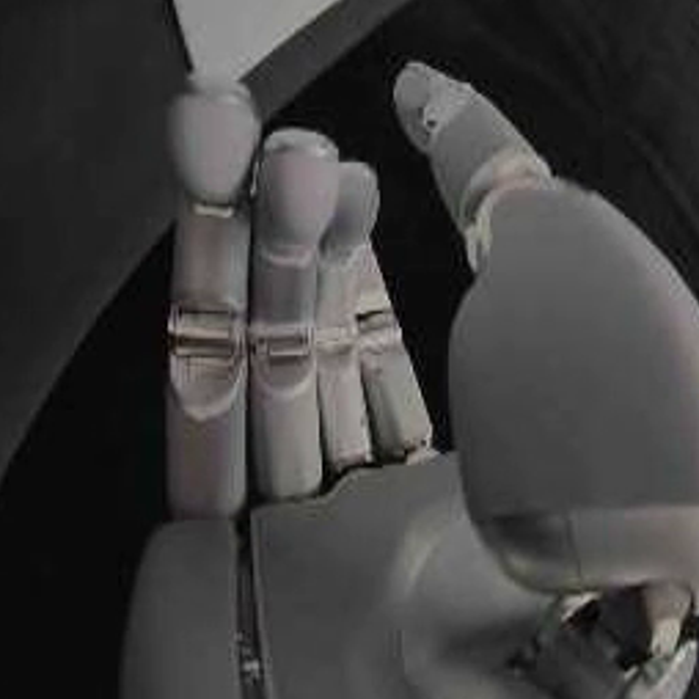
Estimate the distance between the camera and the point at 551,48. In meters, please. 0.737 m.
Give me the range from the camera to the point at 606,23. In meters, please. 0.771 m.
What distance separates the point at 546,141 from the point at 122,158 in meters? 0.859 m.
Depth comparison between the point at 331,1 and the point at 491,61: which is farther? The point at 491,61.
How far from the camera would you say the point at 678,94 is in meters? 0.800 m.
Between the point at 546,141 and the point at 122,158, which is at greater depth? The point at 546,141.
